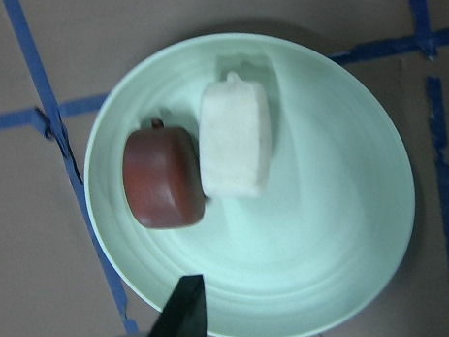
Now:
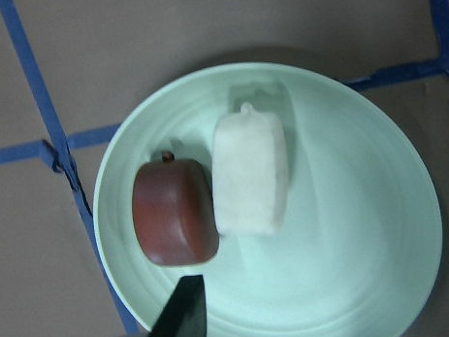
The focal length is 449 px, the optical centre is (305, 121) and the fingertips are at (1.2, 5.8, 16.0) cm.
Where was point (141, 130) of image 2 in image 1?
[131, 98]
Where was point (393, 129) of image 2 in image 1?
[371, 101]
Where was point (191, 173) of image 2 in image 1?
[179, 140]
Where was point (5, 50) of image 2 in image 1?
[0, 18]
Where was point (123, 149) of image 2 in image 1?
[113, 116]
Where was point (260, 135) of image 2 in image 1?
[245, 102]
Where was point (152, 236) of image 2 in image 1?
[142, 200]
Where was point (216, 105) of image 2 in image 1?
[204, 74]
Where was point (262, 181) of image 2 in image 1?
[246, 145]
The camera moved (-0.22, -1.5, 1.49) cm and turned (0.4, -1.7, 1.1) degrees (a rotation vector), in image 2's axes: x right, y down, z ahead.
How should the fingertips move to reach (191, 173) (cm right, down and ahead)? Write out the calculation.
Match in image 1: (179, 140)
Lens distortion: small
Without the rotation = (179, 140) rotated by (-0.4, 1.7, -1.1) degrees = (194, 145)
Shift in y = 145 - 173 = -28 px
Pixels from centre = 145 - 121 = 24 px
Depth = (focal length × move down - pixels from centre × move ahead) / shift = (449 × (-1.5) - 24 × 1.49) / (-28) = (-673.5 - 35.76) / (-28) = -709.26 / (-28) = 25.3 cm
Right of the camera = (x - centre x) × depth / focal length = (191 - 305) × 25.3 / 449 = -6.4 cm
Down from the camera = (y - centre y) × depth / focal length = (173 - 121) × 25.3 / 449 = 2.9 cm
From the fingertips = (right, down, depth) - fingertips = (-6.4, 2.9, 25.3) - (1.2, 5.8, 16.0) = (-7.6, -2.9, 9.3) cm
Between the fingers? no
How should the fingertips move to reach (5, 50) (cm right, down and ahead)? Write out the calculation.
Match in image 1: (0, 18)
Lens distortion: small
Without the rotation = (0, 18) rotated by (-0.4, 1.7, -1.1) degrees = (18, 29)
Shift in y = 29 - 50 = -21 px
Pixels from centre = 29 - 121 = -92 px
Depth = (focal length × move down - pixels from centre × move ahead) / shift = (449 × (-1.5) - (-92) × 1.49) / (-21) = (-673.5 - (-137.08)) / (-21) = -536.42 / (-21) = 25.5 cm
Right of the camera = (x - centre x) × depth / focal length = (5 - 305) × 25.5 / 449 = -17.0 cm
Down from the camera = (y - centre y) × depth / focal length = (50 - 121) × 25.5 / 449 = -4.0 cm
From the fingertips = (right, down, depth) - fingertips = (-17.0, -4.0, 25.5) - (1.2, 5.8, 16.0) = (-18.2, -9.8, 9.5) cm
Between the fingers? no
